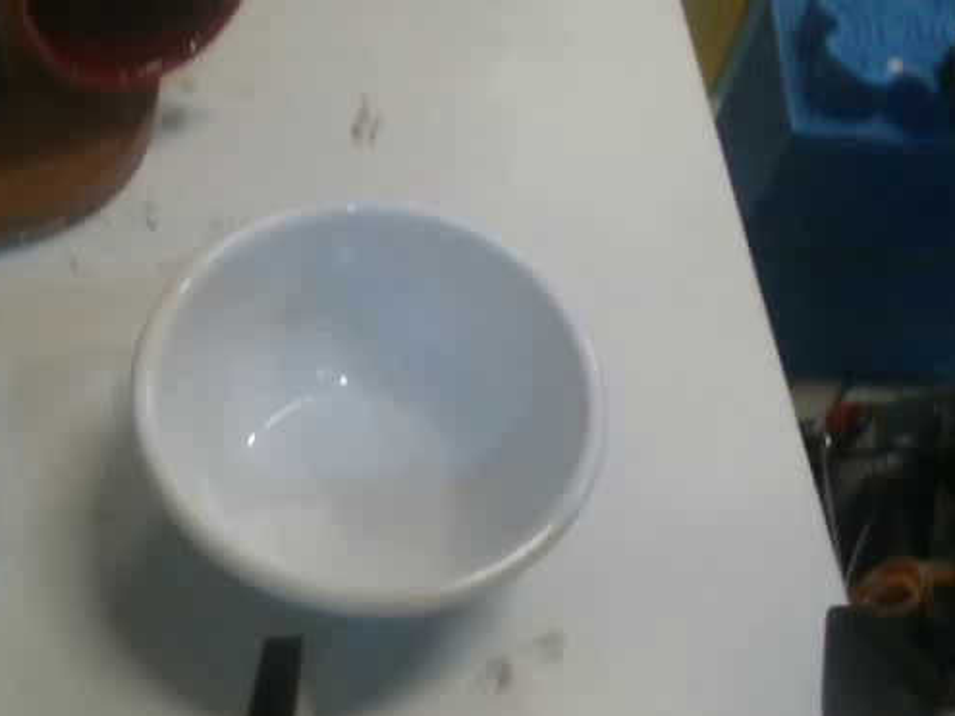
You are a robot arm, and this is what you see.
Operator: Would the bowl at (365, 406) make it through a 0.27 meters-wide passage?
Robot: Yes.
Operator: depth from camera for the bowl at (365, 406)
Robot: About 0.411 meters.
